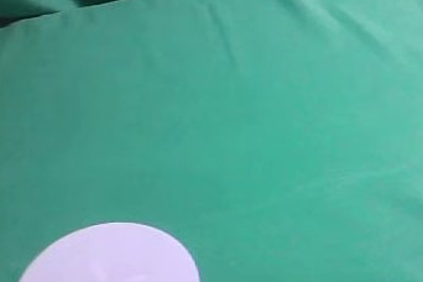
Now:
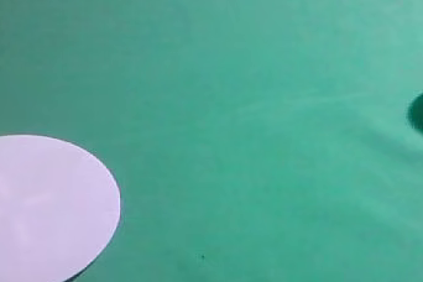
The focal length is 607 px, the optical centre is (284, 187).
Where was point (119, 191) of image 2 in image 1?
[197, 270]
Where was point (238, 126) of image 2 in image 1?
[297, 204]
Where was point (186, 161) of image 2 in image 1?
[253, 239]
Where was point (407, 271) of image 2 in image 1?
out of view
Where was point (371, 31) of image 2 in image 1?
[416, 103]
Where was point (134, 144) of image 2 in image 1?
[207, 225]
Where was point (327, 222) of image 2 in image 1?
out of view
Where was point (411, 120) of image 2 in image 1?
out of view
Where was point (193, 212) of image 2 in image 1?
out of view
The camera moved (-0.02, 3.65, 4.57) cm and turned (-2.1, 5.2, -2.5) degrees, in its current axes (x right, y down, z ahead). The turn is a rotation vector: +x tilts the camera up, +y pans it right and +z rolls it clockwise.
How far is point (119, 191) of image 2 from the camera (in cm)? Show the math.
In image 1: (197, 270)
Lens distortion: small
Corrected for the turn = (197, 270) rotated by (2.1, -5.2, 2.5) degrees = (137, 244)
Parallax in y = 244 − 191 = 53 px
Pixels from centre = 244 − 187 = 57 px
Depth = (focal length × move down − pixels from centre × move ahead) ÷ parallax = (607 × 3.65 − 57 × 4.57) ÷ 53 = (2215.55 − 260.49) ÷ 53 = 1955.06 ÷ 53 = 36.9 cm
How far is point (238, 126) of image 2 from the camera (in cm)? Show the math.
In image 1: (297, 204)
Lens distortion: small
Corrected for the turn = (297, 204) rotated by (2.1, -5.2, 2.5) degrees = (242, 181)
Parallax in y = 181 − 126 = 55 px
Pixels from centre = 181 − 187 = -6 px
Depth = (focal length × move down − pixels from centre × move ahead) ÷ parallax = (607 × 3.65 − (-6) × 4.57) ÷ 55 = (2215.55 − (-27.42)) ÷ 55 = 2242.97 ÷ 55 = 40.8 cm
